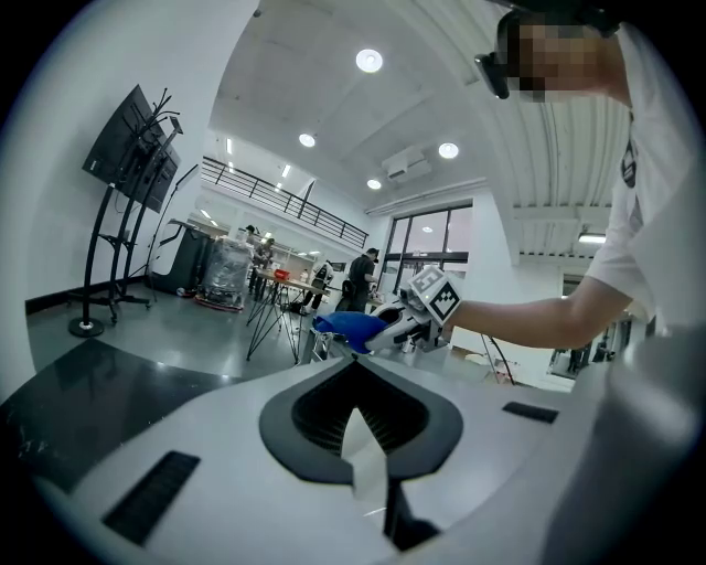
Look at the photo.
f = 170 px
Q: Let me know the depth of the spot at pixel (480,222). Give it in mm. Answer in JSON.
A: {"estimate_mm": 3935}
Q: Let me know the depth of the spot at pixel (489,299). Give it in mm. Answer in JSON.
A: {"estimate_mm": 3430}
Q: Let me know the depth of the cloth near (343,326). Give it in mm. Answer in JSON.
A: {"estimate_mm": 272}
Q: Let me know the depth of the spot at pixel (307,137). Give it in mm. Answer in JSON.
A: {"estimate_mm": 4043}
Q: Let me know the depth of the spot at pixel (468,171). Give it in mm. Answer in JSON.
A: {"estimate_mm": 4135}
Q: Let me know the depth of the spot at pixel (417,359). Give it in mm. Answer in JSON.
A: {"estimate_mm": 2575}
